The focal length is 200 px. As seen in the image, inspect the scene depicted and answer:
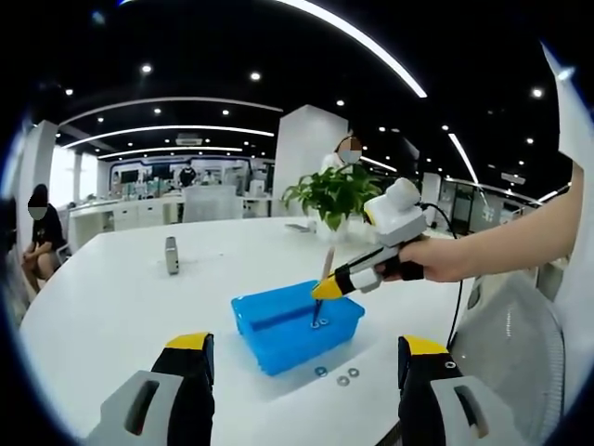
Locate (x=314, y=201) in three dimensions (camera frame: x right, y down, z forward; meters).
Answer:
(0.026, -0.157, 0.745)

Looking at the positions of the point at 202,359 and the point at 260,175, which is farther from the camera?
the point at 260,175

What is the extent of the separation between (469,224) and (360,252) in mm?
5152

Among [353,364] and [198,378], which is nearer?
[198,378]

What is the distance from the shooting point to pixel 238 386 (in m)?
0.175

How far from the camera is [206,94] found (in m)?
2.264

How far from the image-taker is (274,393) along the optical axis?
0.176 meters

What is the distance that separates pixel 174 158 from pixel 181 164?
0.293 m

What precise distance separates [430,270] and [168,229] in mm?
1013

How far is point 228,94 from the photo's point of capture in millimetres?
2403

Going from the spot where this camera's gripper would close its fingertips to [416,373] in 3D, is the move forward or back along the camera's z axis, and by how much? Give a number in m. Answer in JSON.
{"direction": "back", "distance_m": 0.057}

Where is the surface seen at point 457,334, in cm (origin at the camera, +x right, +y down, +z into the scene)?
(29.0, 17.8, 26.5)

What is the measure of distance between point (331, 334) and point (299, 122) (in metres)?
3.164

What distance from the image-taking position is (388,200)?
226mm

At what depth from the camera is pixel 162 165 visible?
3.513 metres

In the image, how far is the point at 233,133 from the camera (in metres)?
4.109

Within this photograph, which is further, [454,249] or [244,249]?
[244,249]

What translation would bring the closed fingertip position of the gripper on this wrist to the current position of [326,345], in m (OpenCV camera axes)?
(0.023, 0.085, 0.129)

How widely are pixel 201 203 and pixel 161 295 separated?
4.336 feet

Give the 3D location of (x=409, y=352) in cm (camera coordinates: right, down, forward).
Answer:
(5.1, 5.5, 7.7)

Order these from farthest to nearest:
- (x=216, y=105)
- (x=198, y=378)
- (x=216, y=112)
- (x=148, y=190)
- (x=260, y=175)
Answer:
(x=260, y=175), (x=148, y=190), (x=216, y=112), (x=216, y=105), (x=198, y=378)

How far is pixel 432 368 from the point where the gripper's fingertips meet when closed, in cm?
7.7

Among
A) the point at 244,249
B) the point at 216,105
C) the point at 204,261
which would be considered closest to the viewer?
the point at 204,261

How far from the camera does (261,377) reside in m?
0.196

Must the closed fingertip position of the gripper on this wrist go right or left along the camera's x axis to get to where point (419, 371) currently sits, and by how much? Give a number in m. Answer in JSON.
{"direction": "right", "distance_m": 0.045}

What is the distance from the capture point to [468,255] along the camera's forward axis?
0.173 metres

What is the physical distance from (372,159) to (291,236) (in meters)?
4.303
